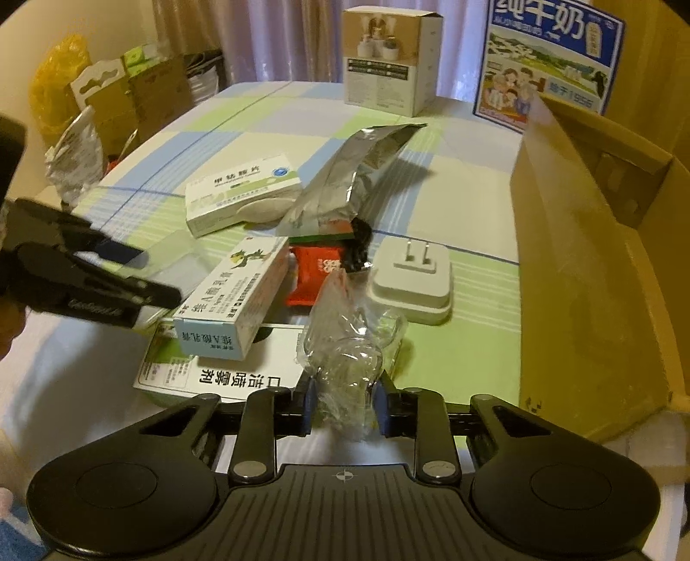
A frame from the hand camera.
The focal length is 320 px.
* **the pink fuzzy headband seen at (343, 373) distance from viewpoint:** No pink fuzzy headband in view.
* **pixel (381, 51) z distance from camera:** 389 mm.
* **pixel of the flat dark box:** Not visible.
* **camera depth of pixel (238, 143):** 416 mm.
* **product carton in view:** True.
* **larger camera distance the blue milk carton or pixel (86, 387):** The blue milk carton.
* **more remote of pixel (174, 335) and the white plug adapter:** The white plug adapter.
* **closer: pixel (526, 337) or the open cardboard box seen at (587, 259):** The open cardboard box seen at (587, 259).
